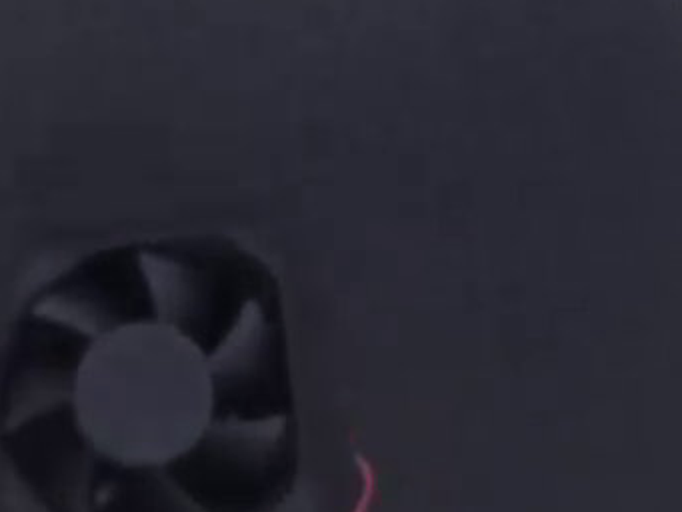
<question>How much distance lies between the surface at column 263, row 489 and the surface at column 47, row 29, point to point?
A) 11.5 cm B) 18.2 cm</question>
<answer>B</answer>
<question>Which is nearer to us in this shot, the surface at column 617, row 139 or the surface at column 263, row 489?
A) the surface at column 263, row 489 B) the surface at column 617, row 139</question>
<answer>A</answer>
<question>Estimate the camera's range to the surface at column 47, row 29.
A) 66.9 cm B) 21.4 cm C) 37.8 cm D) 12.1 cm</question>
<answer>C</answer>
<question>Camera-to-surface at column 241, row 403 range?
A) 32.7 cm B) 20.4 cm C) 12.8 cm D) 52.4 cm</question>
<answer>A</answer>
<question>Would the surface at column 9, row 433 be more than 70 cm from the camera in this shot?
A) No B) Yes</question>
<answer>A</answer>
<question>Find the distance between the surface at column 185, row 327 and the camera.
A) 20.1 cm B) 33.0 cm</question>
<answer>B</answer>
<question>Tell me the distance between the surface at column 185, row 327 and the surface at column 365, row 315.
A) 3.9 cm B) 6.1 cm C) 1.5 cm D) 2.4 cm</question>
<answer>B</answer>
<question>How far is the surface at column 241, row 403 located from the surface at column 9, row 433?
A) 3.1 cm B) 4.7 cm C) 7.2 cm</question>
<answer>C</answer>
